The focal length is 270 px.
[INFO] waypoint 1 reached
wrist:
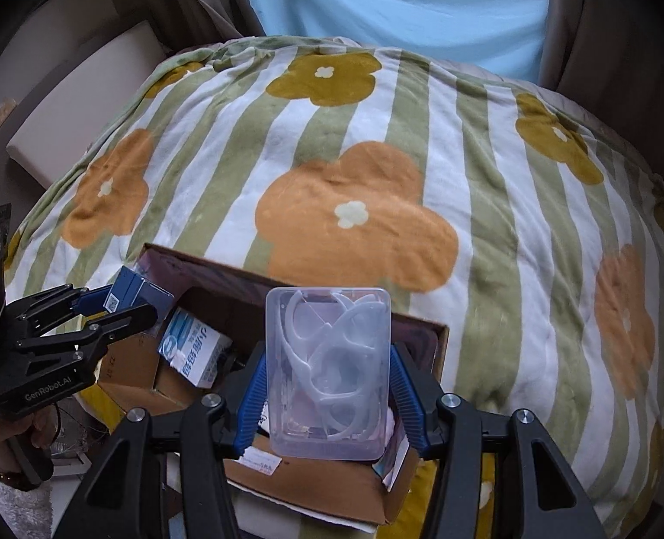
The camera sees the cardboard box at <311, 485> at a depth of 0.16 m.
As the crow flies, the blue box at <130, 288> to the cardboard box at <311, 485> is 0.21 m.
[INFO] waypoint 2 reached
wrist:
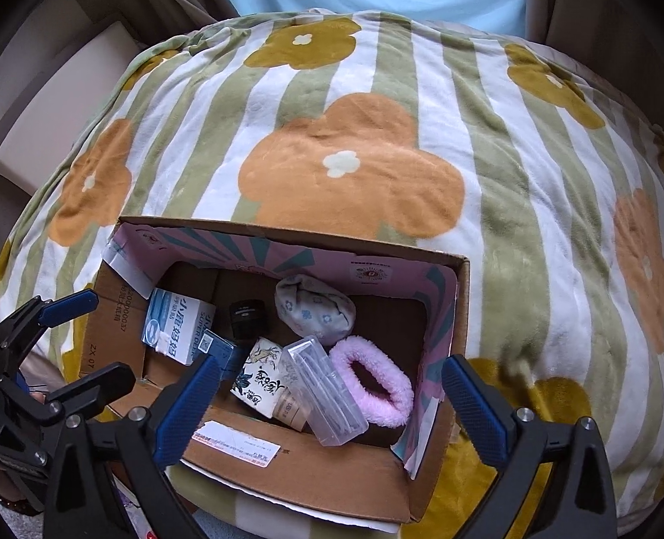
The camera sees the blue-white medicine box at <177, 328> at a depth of 0.23 m.
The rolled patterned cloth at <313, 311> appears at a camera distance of 0.19 m.
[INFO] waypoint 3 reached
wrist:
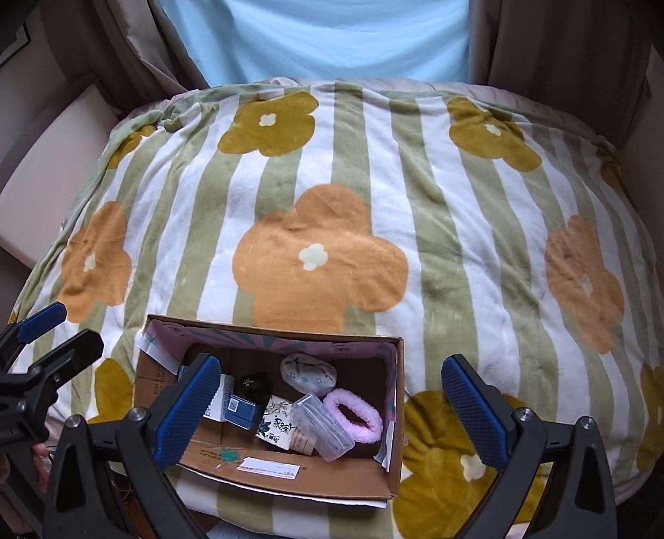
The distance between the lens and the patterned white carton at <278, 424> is 0.29 m.
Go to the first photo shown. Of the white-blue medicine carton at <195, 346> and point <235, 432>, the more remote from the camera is the white-blue medicine carton at <195, 346>.
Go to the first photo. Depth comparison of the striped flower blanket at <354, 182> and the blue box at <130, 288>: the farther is the striped flower blanket.
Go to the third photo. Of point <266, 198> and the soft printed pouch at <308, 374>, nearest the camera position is the soft printed pouch at <308, 374>.
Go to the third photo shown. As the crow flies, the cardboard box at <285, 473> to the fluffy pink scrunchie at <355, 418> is 0.10 m.
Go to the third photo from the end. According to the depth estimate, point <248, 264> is 0.33 m from the camera.
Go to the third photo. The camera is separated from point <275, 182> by 0.48 m.
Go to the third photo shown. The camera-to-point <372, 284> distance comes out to 0.37 m.
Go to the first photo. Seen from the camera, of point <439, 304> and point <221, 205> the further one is point <221, 205>.
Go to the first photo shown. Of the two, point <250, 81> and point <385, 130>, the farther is point <250, 81>.
